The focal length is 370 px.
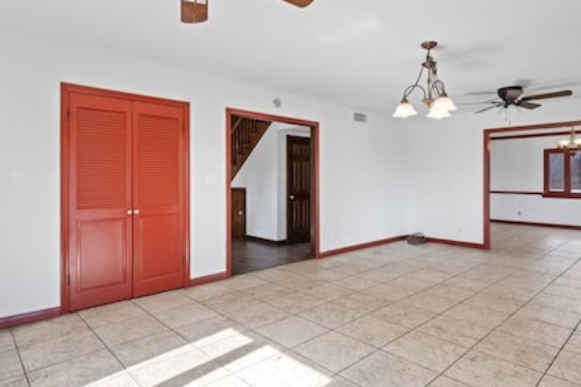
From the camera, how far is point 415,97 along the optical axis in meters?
5.36

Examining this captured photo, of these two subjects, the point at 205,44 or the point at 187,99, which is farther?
the point at 187,99

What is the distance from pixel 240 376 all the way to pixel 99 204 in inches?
93.4

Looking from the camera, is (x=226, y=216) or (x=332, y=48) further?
(x=226, y=216)

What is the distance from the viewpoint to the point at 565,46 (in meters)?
3.22

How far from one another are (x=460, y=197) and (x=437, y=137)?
4.19 feet

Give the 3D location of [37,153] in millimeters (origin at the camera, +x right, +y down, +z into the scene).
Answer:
(-2225, -353, 3506)

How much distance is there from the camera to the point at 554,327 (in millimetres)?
2903

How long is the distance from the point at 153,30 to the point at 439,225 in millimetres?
5898

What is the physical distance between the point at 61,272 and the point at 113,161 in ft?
3.74

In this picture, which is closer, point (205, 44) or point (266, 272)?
point (205, 44)

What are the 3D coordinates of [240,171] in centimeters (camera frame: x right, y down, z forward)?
(-104, -47, 813)

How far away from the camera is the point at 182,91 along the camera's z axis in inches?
170

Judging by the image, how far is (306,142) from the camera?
730 cm

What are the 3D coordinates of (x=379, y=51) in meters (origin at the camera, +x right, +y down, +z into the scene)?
(0.89, -1.39, 3.55)

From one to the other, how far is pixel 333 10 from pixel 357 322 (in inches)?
101

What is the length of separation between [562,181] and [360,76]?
7.45m

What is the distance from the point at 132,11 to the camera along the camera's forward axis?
2914 mm

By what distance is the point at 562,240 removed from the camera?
6.96 m

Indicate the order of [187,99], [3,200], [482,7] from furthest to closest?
1. [187,99]
2. [3,200]
3. [482,7]

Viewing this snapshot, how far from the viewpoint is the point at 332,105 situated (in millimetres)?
6014

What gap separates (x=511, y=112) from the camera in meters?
5.95

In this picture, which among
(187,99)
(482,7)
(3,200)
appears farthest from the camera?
(187,99)
